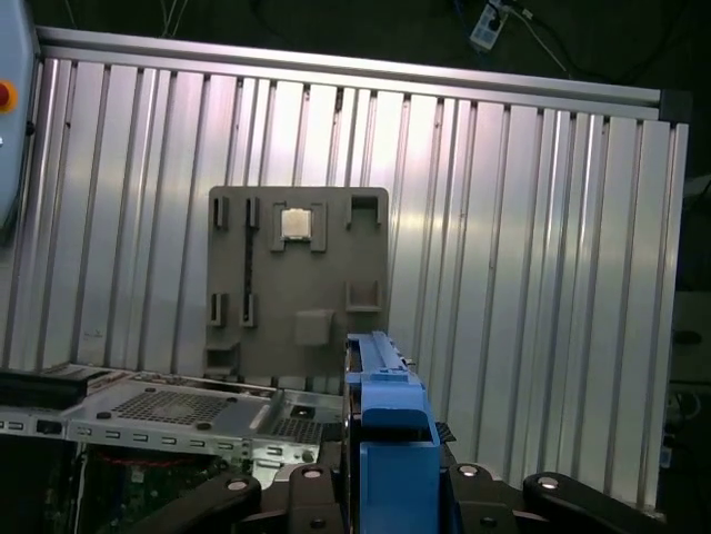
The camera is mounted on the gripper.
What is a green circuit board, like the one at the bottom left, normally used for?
Holding and connecting electronic components
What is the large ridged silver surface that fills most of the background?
It is a metal worktable top made of grooved, aluminium-looking panels.
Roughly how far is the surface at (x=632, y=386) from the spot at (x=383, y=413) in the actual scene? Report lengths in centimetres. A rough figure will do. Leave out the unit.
51
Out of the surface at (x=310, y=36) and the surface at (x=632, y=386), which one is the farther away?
surface at (x=310, y=36)
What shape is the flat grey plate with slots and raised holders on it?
It is roughly square, with small cutouts and raised parts.
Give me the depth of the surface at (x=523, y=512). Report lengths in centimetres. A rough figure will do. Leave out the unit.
11
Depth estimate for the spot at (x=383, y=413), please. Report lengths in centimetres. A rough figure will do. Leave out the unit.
12
